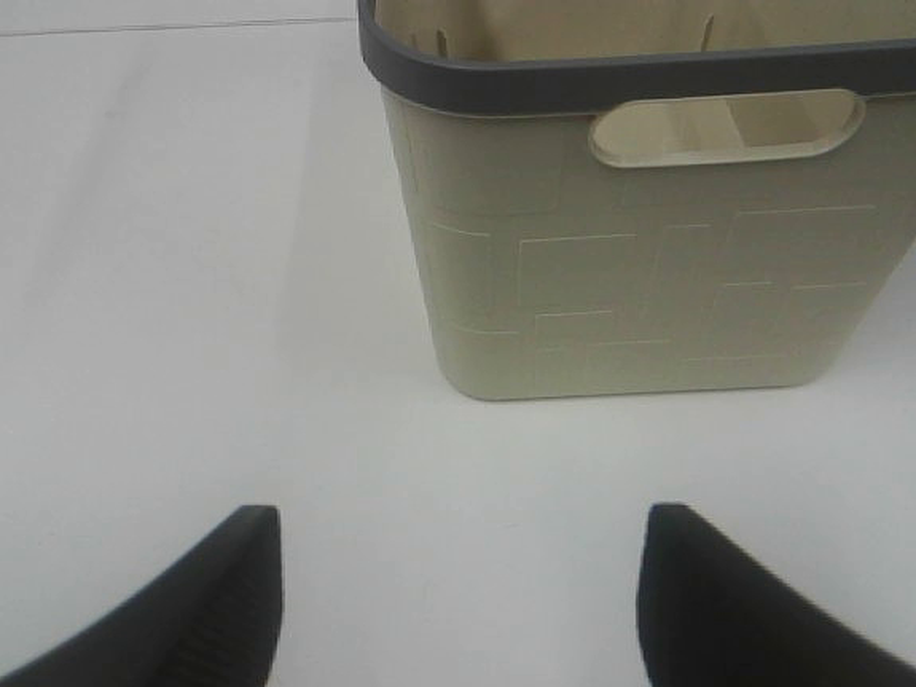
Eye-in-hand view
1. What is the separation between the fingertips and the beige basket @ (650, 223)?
The beige basket is 21.8 cm away.
